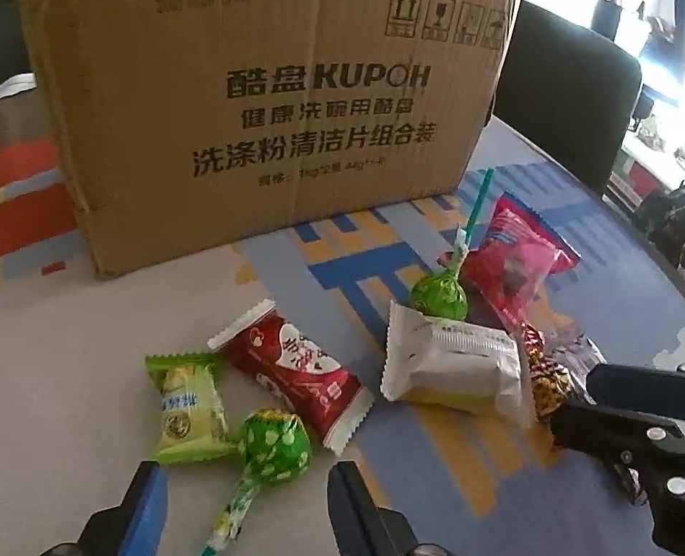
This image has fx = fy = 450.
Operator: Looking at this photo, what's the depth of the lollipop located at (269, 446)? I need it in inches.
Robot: approx. 5.0 inches
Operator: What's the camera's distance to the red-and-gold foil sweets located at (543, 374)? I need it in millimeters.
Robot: approx. 177 millimeters
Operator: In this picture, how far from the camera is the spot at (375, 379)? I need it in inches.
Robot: approx. 7.0 inches
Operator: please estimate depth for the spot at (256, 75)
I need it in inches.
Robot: approx. 6.4 inches
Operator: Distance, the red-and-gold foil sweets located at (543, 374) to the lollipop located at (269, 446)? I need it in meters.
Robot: approx. 0.122 meters
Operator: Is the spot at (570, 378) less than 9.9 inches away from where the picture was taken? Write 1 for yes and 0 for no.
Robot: 1
